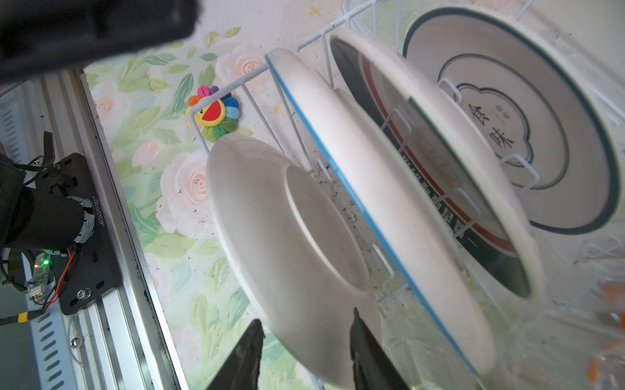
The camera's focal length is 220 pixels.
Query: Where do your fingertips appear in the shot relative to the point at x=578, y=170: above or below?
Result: below
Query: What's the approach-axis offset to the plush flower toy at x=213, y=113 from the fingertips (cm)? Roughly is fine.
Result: 25
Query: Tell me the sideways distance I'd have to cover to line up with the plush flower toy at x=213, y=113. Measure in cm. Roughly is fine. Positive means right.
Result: -12
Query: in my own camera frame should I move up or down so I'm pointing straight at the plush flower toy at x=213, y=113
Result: up
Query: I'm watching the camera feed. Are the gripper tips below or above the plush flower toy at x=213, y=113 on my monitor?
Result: below
